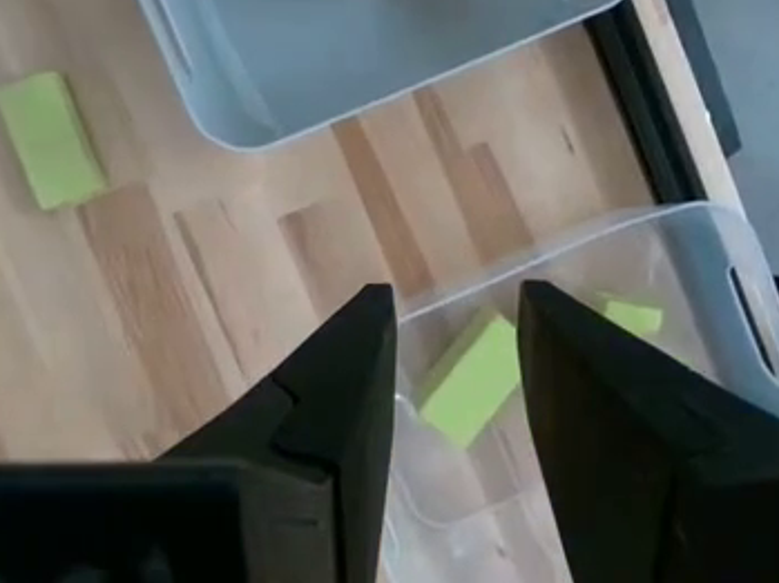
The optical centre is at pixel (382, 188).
Q: Give the 3D coordinates of the lime green bar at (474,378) relative to the camera origin, in mm, with the axis convention x right, y down, z forward.
A: (37, 92, 349)
